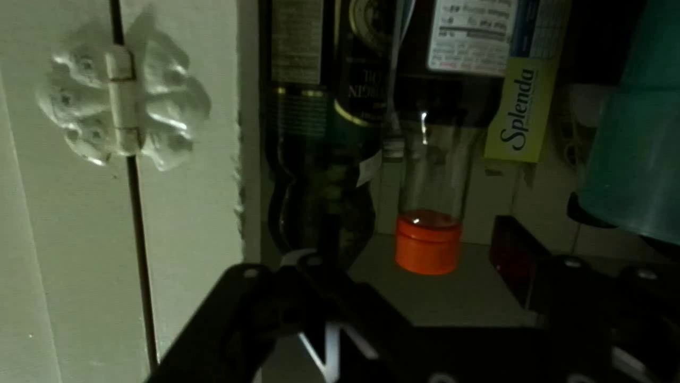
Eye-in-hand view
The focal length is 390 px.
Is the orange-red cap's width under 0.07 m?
yes
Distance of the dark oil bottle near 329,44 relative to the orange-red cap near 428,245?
Somewhere around 0.104 m.
